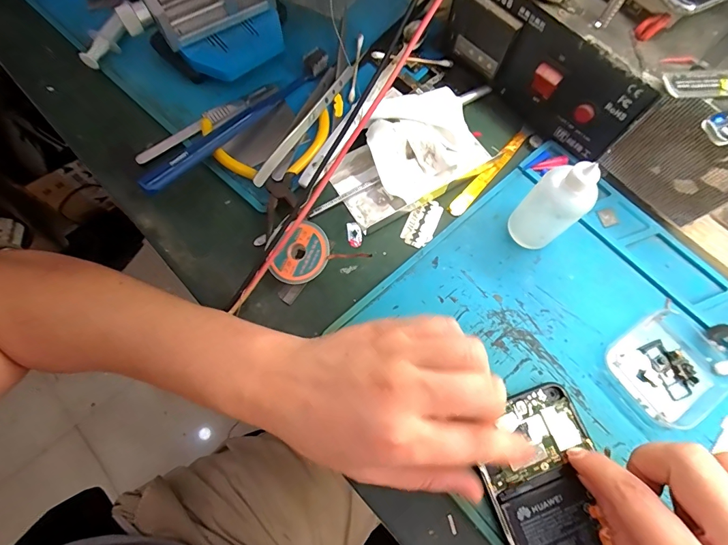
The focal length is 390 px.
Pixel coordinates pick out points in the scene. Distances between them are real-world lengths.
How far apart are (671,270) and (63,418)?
1.193 m

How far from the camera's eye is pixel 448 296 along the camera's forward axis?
0.281 metres

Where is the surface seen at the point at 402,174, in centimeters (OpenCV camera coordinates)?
(3.1, -7.8, 31.1)

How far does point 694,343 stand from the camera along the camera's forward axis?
0.268 meters

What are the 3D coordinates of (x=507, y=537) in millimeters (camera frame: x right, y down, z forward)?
(83, 154, 226)

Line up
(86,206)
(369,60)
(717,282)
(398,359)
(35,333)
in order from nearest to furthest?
(398,359), (35,333), (717,282), (369,60), (86,206)

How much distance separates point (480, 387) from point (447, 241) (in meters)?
0.131

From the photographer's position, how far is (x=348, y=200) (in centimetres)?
30.6

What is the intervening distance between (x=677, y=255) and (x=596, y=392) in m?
0.130

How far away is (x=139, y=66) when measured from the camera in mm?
352

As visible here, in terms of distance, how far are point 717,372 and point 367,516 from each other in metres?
0.370

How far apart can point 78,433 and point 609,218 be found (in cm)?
117.2

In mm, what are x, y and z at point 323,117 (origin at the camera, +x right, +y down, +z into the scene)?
(-33, -126, 316)

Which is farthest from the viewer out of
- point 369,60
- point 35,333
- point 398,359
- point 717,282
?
point 369,60

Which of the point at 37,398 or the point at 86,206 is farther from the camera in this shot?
the point at 86,206

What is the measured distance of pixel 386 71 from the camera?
32.7cm

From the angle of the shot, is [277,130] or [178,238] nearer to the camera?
[178,238]

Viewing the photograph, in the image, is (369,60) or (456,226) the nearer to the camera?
(456,226)

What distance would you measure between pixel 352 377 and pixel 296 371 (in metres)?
0.036

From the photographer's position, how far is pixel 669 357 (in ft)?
0.864

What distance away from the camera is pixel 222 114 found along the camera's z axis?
0.329 m

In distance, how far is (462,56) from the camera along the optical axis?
0.320m

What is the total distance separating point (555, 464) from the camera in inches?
9.35
